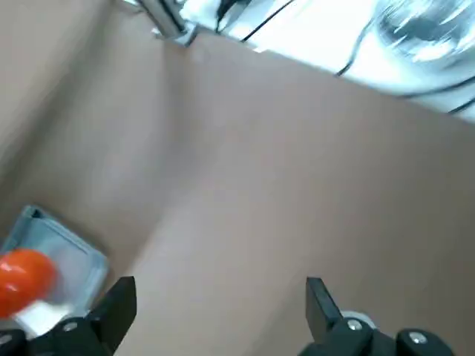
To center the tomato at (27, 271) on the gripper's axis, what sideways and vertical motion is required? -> It's 0.264 m to the left and 0.088 m down.
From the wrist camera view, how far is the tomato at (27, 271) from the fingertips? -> The tomato at (27, 271) is 0.343 m away.
